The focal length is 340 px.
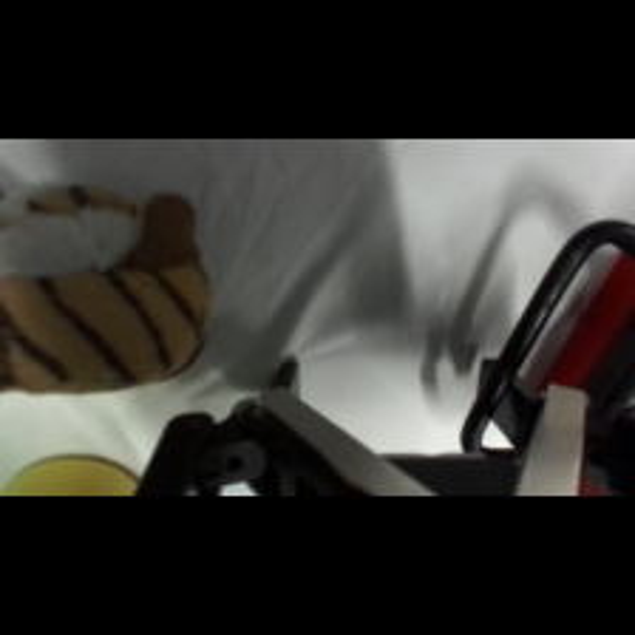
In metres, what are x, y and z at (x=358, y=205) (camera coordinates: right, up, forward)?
(0.015, 0.044, 0.128)

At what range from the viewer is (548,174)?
0.138 m

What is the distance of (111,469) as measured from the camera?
147 millimetres

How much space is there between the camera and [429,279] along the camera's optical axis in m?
0.145

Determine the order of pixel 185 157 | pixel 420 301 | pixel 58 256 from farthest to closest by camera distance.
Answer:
pixel 420 301 > pixel 185 157 > pixel 58 256

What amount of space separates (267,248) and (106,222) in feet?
0.194

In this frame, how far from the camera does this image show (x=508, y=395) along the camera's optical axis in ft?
0.414

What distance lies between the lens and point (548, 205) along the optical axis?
14.3cm

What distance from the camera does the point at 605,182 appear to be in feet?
0.471

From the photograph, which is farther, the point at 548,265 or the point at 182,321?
the point at 548,265

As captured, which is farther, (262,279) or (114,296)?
(262,279)

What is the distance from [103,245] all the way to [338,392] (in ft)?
0.366

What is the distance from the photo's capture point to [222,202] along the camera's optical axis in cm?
11.9

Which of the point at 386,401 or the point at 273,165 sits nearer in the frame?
the point at 273,165

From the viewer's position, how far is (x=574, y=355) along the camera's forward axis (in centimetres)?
16.1

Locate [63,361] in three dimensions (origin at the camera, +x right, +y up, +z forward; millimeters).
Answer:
(-57, -9, 77)

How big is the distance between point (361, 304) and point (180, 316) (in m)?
0.079

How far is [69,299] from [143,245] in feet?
0.062

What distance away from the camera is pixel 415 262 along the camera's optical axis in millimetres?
141

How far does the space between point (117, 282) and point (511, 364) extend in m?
0.126

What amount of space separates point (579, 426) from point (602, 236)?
0.208 ft

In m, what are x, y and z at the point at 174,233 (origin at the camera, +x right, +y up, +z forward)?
(-0.035, 0.021, 0.082)

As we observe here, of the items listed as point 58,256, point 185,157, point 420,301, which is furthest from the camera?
point 420,301
